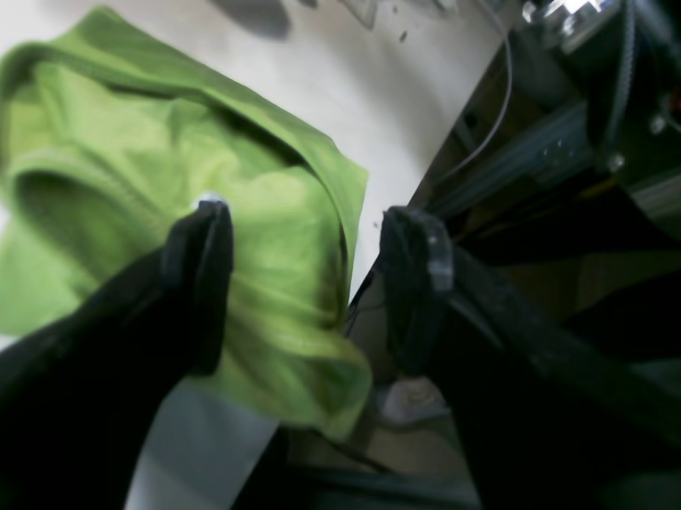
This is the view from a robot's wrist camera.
Input: Estimate the camera's range to pixel x=346, y=68.
Output: approximately 33.8 cm
Input: i need the depth for pixel x=418, y=99
Output: approximately 37.4 cm
Input: What's the length of the vector from pixel x=216, y=461 to pixel x=336, y=59?
Output: approximately 31.2 cm
Input: What's the camera depth reading for pixel x=472, y=76?
Output: approximately 44.1 cm
Input: For my depth test, please say which of pixel x=386, y=62 and pixel x=216, y=461 is the farther object.
Output: pixel x=386, y=62
Input: Check whether pixel x=336, y=59 lies at a greater depth than pixel x=179, y=402.
Output: yes
Input: If you measured straight from pixel x=179, y=402 to pixel x=346, y=68 with a ruler, what would you get?
Output: approximately 29.1 cm
